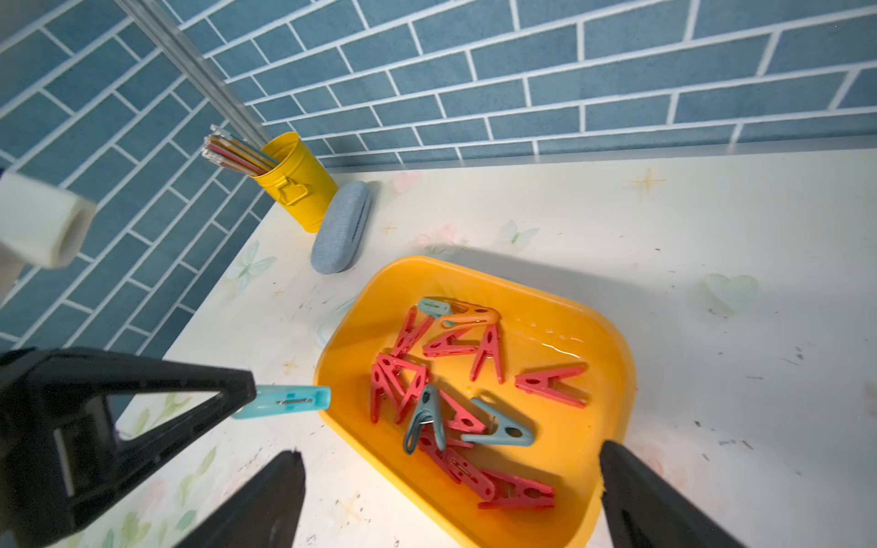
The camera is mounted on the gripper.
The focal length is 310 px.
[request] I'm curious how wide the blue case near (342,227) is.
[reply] Side to side, the width of the blue case near (342,227) is about 2.4 inches.
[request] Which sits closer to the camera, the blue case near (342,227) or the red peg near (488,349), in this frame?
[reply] Between the blue case near (342,227) and the red peg near (488,349), the lens is nearest to the red peg.
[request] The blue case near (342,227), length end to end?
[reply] Judging from the image, the blue case near (342,227) is about 6.0 inches long.
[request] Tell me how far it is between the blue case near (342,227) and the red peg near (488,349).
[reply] The distance from the blue case near (342,227) to the red peg near (488,349) is 10.8 inches.
